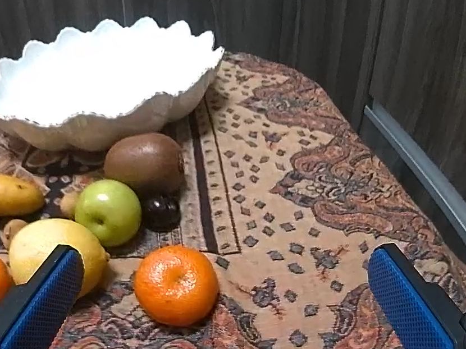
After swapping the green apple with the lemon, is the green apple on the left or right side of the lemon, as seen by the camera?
left

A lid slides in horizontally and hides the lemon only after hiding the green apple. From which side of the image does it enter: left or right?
right

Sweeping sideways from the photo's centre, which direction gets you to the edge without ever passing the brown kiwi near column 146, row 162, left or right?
right

